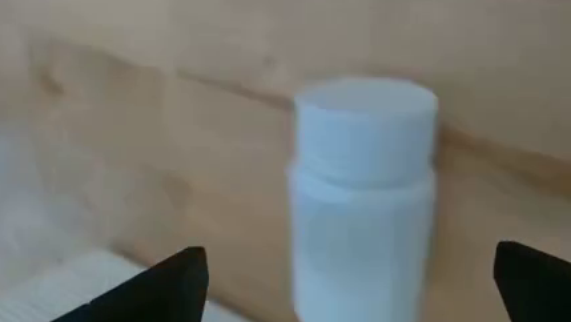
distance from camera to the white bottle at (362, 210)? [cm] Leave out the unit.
9.7
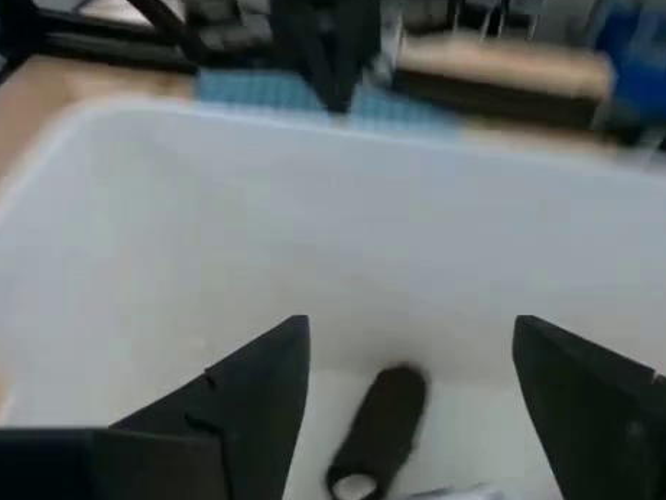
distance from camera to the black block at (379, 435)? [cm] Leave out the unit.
30.1
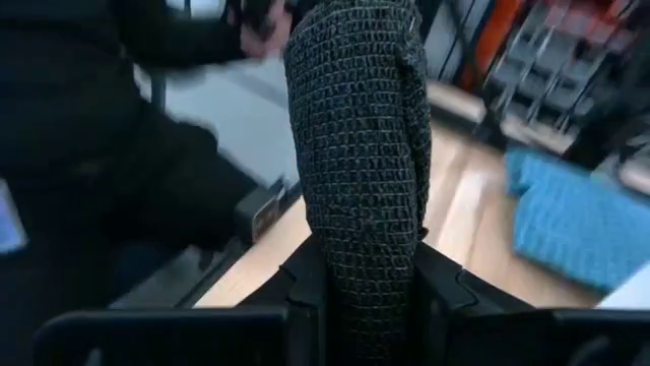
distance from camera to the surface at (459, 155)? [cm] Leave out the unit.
60.3
